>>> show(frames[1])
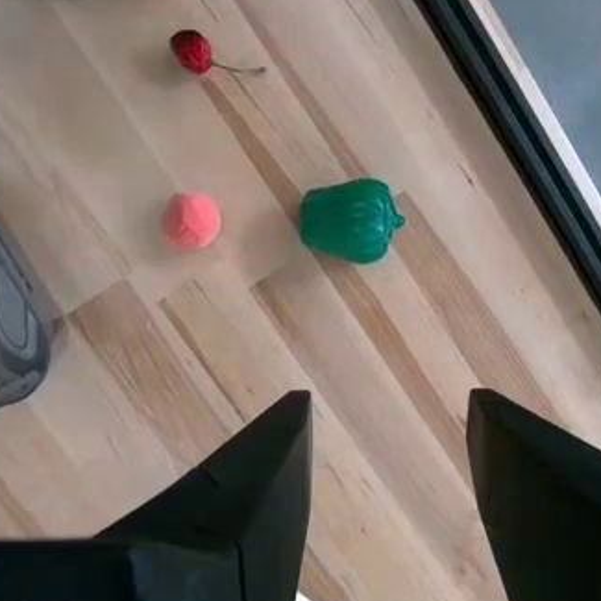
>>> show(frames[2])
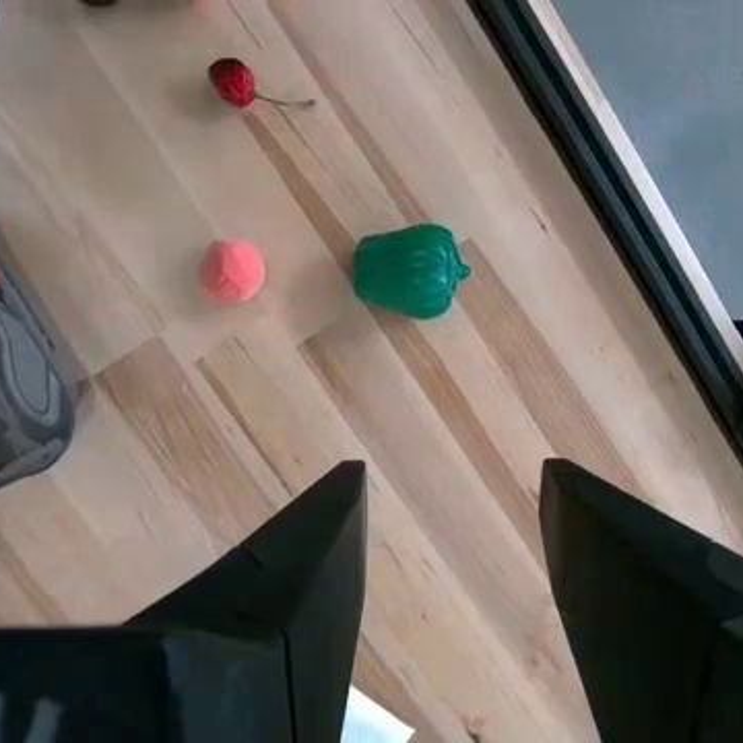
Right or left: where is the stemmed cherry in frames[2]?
left

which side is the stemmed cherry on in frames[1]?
left

